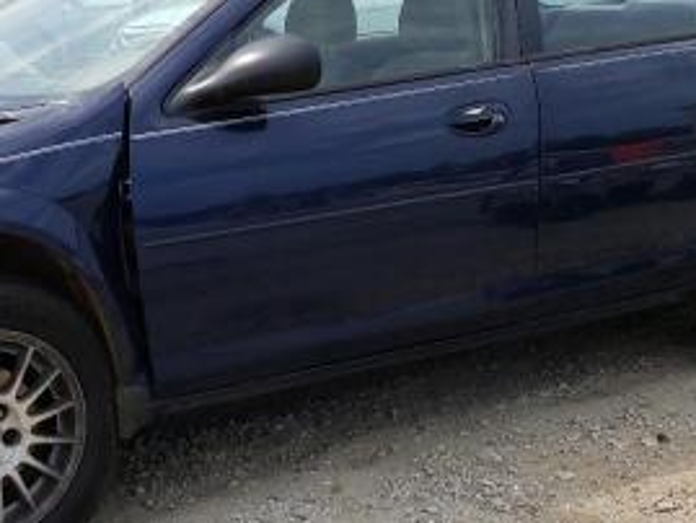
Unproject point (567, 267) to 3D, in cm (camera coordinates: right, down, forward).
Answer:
(71, 2, 420)

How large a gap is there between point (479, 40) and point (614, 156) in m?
0.60

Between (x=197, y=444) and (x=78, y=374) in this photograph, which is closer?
(x=78, y=374)

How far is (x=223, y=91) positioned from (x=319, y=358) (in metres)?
0.85

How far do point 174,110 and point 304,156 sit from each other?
393 millimetres

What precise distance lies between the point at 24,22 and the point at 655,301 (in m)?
2.38

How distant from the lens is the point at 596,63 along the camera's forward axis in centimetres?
421

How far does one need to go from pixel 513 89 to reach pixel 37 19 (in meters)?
1.57

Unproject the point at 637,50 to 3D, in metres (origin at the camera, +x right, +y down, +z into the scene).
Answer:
(0.96, -0.71, 4.35)

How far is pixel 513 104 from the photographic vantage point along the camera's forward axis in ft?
13.1

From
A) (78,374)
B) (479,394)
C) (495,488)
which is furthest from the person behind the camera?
(479,394)

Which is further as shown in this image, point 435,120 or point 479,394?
point 479,394

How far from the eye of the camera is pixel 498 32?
4050 millimetres

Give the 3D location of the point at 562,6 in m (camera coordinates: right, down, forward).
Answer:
(0.70, -0.83, 4.22)

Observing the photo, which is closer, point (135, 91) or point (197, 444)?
point (135, 91)

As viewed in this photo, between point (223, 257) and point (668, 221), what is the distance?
1.73 m

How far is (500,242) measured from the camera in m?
3.98

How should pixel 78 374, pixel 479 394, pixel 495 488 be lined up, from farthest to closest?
pixel 479 394 → pixel 495 488 → pixel 78 374

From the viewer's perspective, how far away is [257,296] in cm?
352

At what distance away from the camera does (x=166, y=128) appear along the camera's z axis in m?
3.38

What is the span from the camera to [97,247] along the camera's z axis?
10.8 feet

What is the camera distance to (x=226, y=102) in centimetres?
339

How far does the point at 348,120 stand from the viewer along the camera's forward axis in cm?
365
